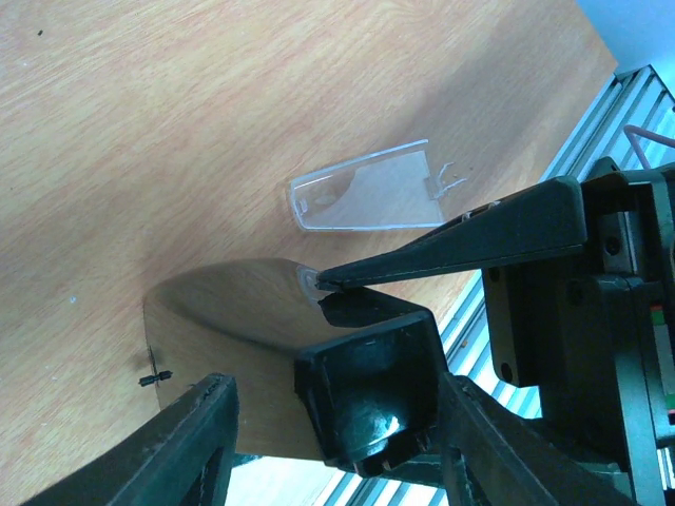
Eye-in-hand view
Quick one: the surface at (x=276, y=441) or the surface at (x=280, y=239), which is farther out from the camera?
Answer: surface at (x=280, y=239)
Quick one: the surface at (x=275, y=310) or the surface at (x=38, y=121), which is farther out from the camera?
Answer: surface at (x=38, y=121)
Quick one: the surface at (x=156, y=362) or the surface at (x=462, y=178), which is farther out from the camera?
Answer: surface at (x=462, y=178)
Camera-to-surface at (x=257, y=469) range in mm? Leave out the unit.
Answer: 264
Can you estimate how far the surface at (x=275, y=310) is from the surface at (x=38, y=121) in mm? Leave out the unit.
Answer: 222
